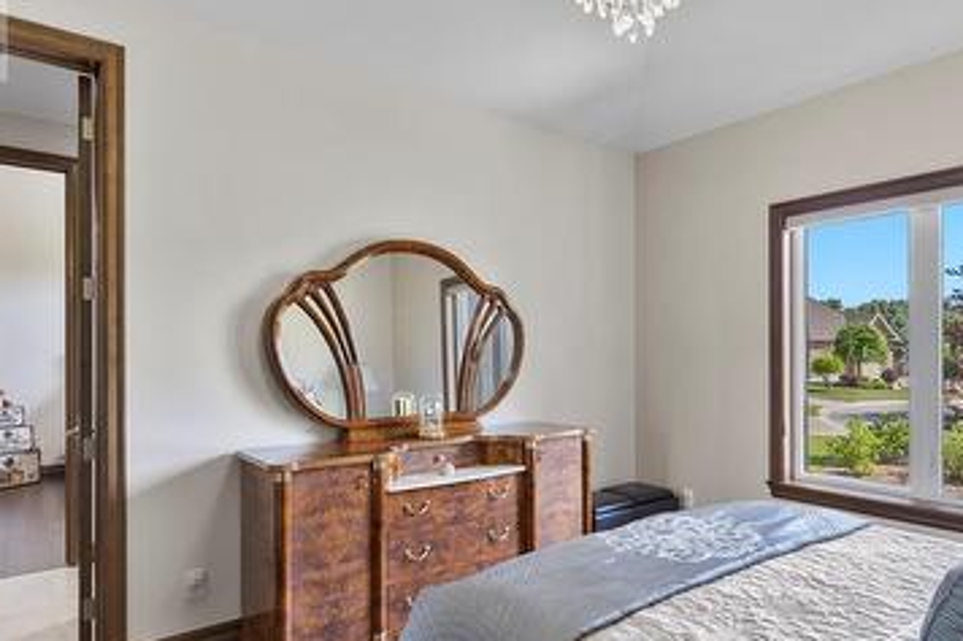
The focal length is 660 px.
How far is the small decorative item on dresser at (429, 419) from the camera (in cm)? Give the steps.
Edges: (430, 395), (431, 439)
Actual size ≈ 21.1 cm
Size in pixels = √((431 − 430)² + (439 − 395)²) = 44 px
Depth = focal length × actual size ÷ size in pixels = 660 × 21.1 ÷ 44 = 316.5 cm
